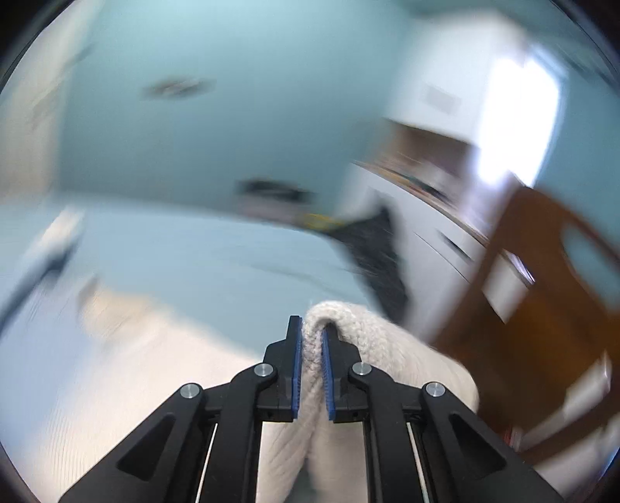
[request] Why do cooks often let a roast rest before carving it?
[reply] Resting helps the meat hold on to its juices when it is cut.
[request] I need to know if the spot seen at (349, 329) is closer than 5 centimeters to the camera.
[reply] No.
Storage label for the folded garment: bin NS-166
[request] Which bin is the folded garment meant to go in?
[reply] The folded garment should go in bin NS-166.
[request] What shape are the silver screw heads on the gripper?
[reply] Round
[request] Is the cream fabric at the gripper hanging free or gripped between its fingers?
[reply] Gripped between the fingers
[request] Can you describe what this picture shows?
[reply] A black gripper pinches a piece of cream fabric above a bed in a room with blue walls, with white cabinets and a brown wooden chair in the blurry background.
